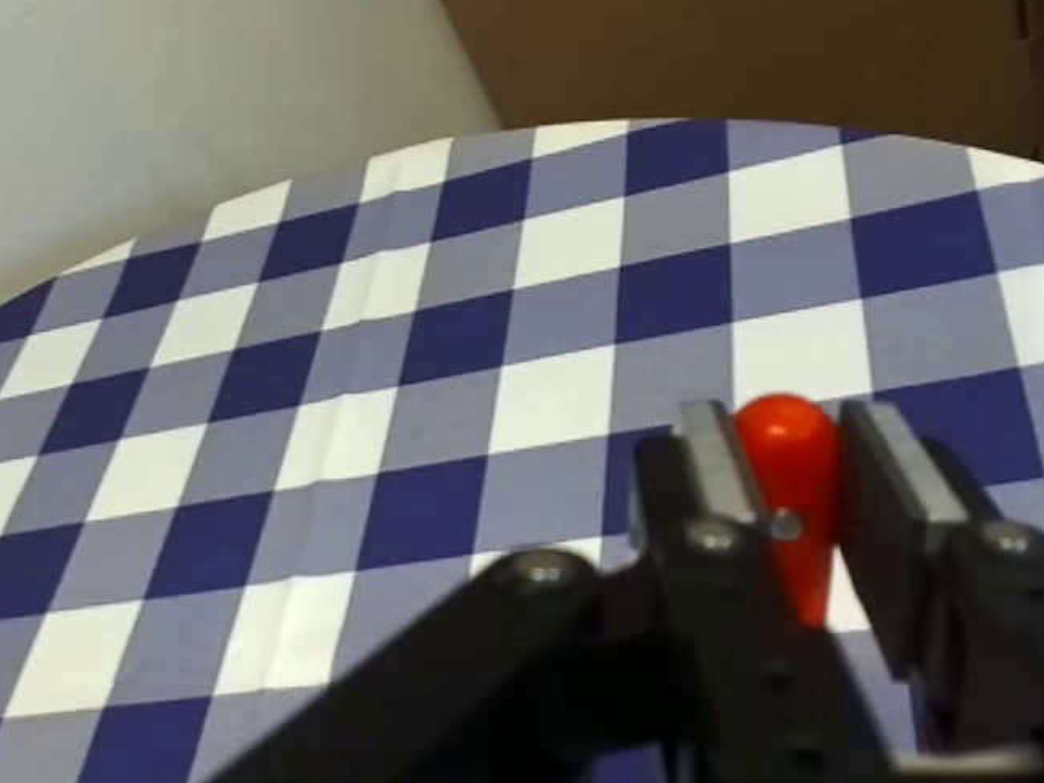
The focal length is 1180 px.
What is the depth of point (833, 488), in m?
0.165
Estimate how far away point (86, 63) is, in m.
0.826
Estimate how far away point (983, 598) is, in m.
0.117
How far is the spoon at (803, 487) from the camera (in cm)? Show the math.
Real span ≈ 2.8 cm
Edge pixels: (775, 393), (830, 578)
Span in the image = √((830 - 775)² + (578 - 393)²) = 193 px
Distance from the camera = focal length · real span / span in the image = 1180 · 2.8 / 193 = 17.1 cm
